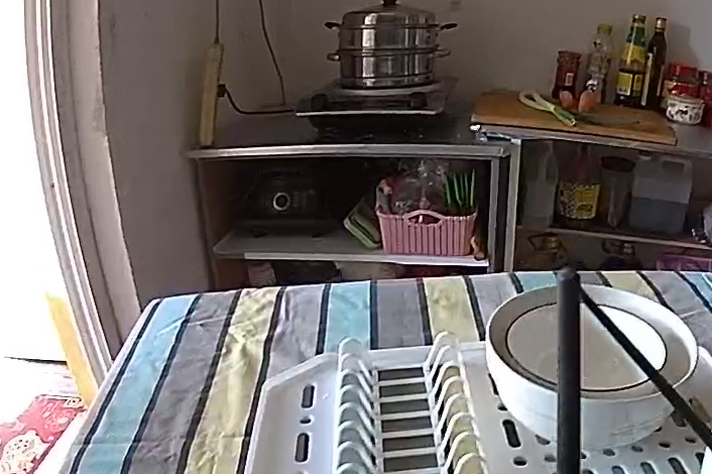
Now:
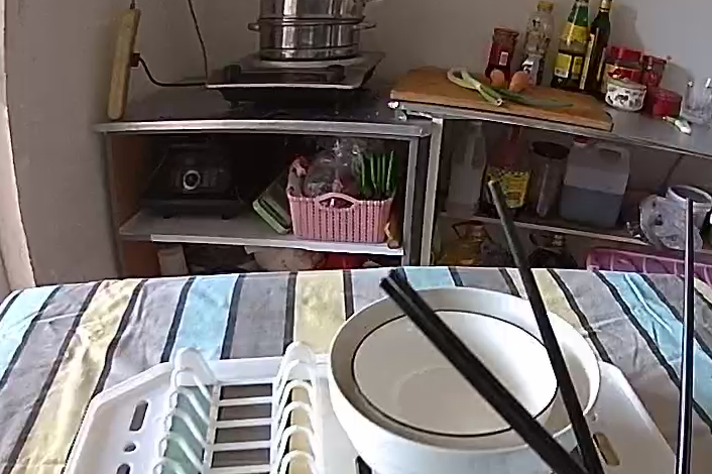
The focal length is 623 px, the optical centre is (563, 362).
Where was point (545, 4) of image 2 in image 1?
[604, 27]
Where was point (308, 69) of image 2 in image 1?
[389, 96]
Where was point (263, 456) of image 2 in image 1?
[425, 422]
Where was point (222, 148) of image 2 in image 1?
[311, 171]
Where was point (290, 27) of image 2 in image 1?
[369, 58]
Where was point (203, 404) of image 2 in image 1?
[368, 384]
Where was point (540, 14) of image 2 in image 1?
[600, 36]
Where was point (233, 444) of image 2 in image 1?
[397, 414]
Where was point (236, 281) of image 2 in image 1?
[370, 287]
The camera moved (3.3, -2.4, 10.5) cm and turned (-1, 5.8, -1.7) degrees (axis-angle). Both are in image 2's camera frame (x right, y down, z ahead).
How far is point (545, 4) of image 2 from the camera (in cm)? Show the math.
Match in image 1: (604, 27)
Lens distortion: too large to triangulate
Estimated depth ≈ 137.3 cm
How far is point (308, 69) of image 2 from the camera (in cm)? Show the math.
Match in image 1: (389, 96)
Lens distortion: too large to triangulate
Estimated depth ≈ 105.6 cm
